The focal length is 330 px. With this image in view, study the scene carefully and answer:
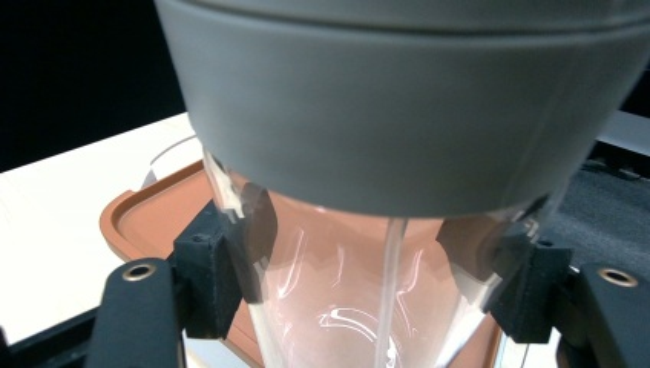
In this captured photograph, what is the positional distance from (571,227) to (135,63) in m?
1.686

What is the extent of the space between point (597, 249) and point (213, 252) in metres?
1.632

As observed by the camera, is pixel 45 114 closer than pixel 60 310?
No

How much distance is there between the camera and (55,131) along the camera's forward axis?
0.853 metres

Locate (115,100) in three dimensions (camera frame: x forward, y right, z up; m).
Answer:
(0.907, -0.570, 0.232)

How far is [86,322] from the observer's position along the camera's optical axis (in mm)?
63

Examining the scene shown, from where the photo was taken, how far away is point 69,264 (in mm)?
305

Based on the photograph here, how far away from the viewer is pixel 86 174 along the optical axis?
41.4cm

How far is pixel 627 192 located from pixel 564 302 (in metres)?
2.094

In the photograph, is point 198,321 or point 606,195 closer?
point 198,321

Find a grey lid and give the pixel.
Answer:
(399, 108)

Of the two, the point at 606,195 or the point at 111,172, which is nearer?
the point at 111,172

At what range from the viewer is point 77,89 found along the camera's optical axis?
2.769ft

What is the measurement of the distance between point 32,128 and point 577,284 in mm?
1094

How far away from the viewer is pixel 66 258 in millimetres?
310

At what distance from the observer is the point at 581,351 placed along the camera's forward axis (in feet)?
0.212

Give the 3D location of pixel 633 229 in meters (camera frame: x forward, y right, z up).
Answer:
(1.380, 1.295, -0.185)

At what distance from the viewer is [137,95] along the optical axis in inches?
36.81
